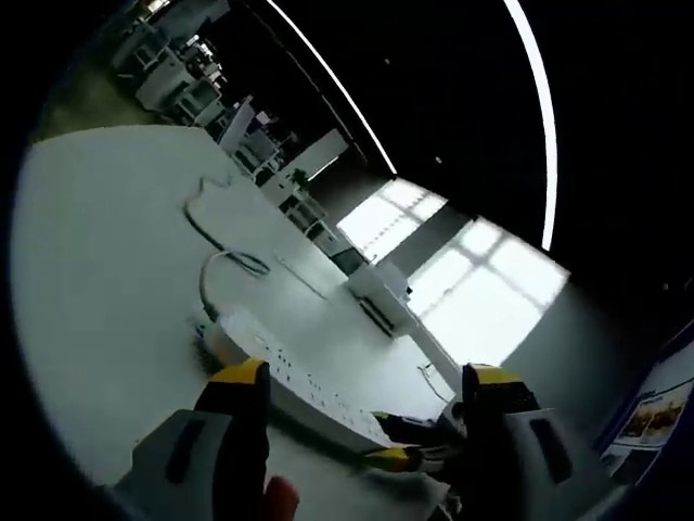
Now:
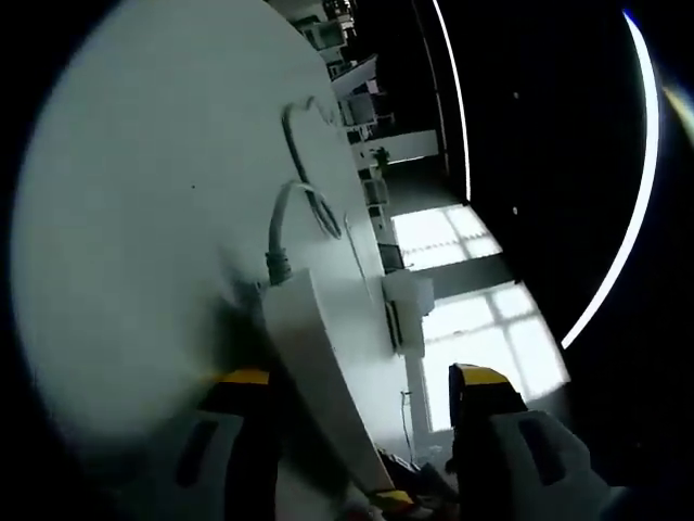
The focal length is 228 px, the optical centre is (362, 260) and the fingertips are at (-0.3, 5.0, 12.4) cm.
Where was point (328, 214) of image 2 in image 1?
[255, 262]
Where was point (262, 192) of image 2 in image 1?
[187, 272]
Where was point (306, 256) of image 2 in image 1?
[241, 304]
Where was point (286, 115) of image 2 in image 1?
[186, 209]
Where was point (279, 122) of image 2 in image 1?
[182, 217]
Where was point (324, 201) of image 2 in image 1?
[247, 254]
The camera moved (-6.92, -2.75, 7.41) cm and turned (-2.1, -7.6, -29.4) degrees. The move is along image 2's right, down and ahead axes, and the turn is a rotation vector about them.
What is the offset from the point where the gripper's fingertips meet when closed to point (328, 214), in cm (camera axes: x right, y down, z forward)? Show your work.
Same point in image 1: (255, 262)
Lens distortion: too large to triangulate
Depth by eye ~ 34.0 cm
Right of the camera ~ -5.3 cm
Down from the camera ~ -7.0 cm
Offset = (right, down, depth) - fingertips = (-5.3, -7.0, 34.0) - (-0.3, 5.0, 12.4) = (-5.0, -12.0, 21.6) cm
Is that point where the fingertips would close? no
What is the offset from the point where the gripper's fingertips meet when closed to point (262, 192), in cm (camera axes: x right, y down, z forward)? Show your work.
Same point in image 1: (187, 272)
Lens distortion: too large to triangulate
Depth by eye ~ 15.8 cm
Right of the camera ~ -7.7 cm
Down from the camera ~ -5.2 cm
Offset = (right, down, depth) - fingertips = (-7.7, -5.2, 15.8) - (-0.3, 5.0, 12.4) = (-7.4, -10.2, 3.4) cm
Is that point where the fingertips would close? no
